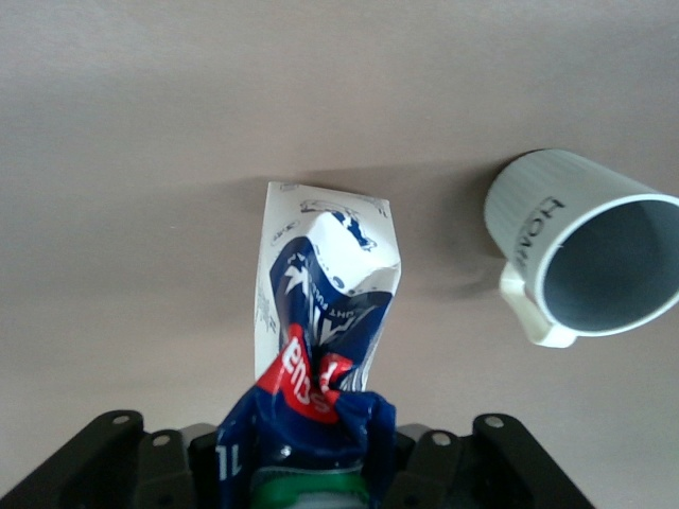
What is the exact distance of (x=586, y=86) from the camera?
0.249 metres

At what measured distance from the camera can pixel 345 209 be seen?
19.6cm

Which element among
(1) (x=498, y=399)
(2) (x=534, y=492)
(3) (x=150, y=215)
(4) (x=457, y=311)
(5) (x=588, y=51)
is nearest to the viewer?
(2) (x=534, y=492)

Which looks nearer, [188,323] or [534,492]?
[534,492]

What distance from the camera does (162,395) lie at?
373 millimetres

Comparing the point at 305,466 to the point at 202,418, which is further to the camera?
the point at 202,418

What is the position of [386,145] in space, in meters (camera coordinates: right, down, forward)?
(0.028, -0.073, 0.266)

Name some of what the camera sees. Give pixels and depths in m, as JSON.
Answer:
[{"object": "milk", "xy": [319, 318], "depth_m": 0.140}]

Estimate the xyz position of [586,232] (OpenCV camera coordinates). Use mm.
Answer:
(158, -17, 266)

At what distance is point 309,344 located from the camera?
0.418ft

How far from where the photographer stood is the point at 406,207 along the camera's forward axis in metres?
0.286

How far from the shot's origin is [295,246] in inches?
6.19

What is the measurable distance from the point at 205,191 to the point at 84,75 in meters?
0.096

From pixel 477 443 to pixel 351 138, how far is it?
204 mm

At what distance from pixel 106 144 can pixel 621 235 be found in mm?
327

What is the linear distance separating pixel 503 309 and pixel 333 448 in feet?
0.860

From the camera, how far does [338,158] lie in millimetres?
269

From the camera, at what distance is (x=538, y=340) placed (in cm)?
24.9
